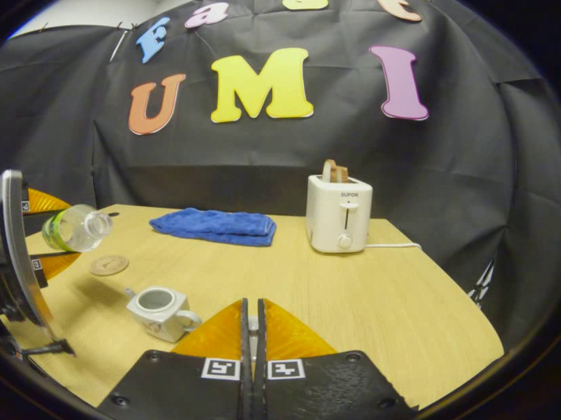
Comparing how far pixel (174, 262) and pixel (353, 321) are from the camera, the nearer is pixel (353, 321).
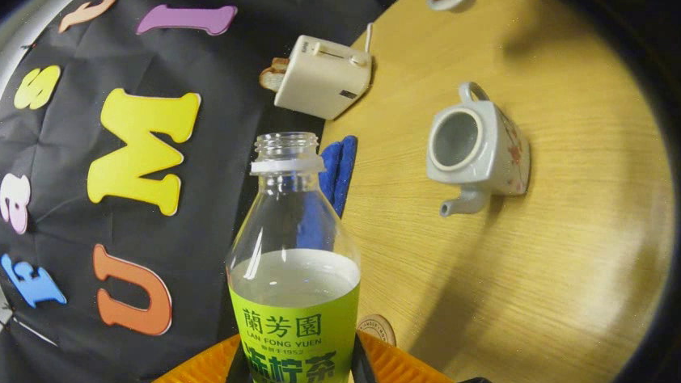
Comparing how far pixel (319, 266) and pixel (138, 114) are from the camera, the nearer is pixel (319, 266).
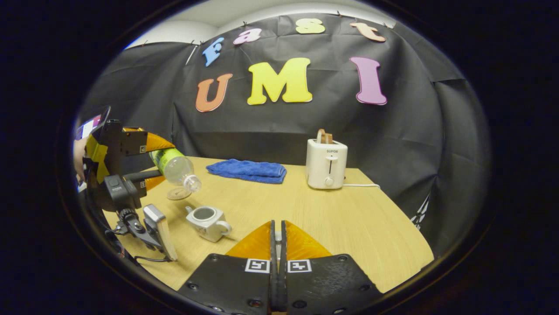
Comparing how far the teapot at (209, 222) and the coaster at (178, 193) are from the camera, the nearer is the teapot.
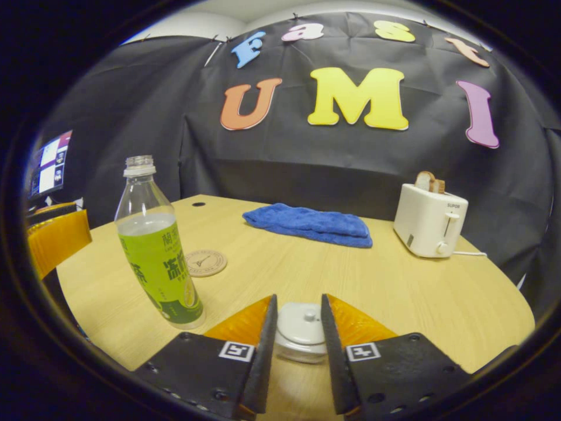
Comparing how far the coaster at (205, 262) and the white teapot lid at (301, 323) are from the camera, the nearer is the white teapot lid.
